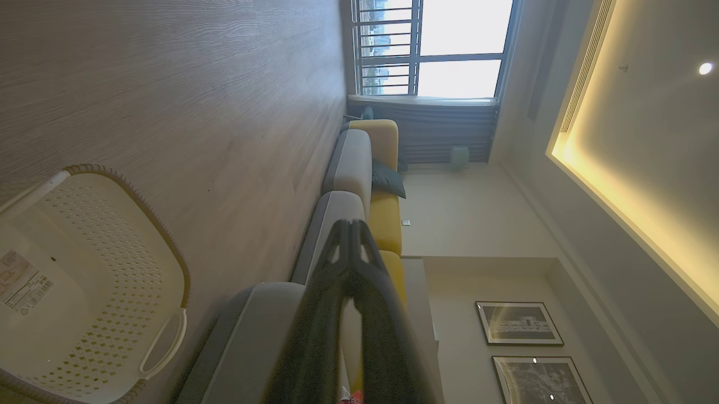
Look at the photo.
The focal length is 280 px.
Prompt: So how far away from us is the surface at (455, 304) in this picture? Answer in metres.
Response: About 2.57m.

Prompt: How far off is the surface at (268, 157) from whoever took this picture? Answer in metres.
Response: About 1.20m.

Prompt: For this image, determine the depth of the surface at (404, 42). Answer in metres.
Response: About 3.58m.

Prompt: Could you figure out which of the surface at (474, 238) and the surface at (131, 108) is farther away?
Response: The surface at (474, 238).

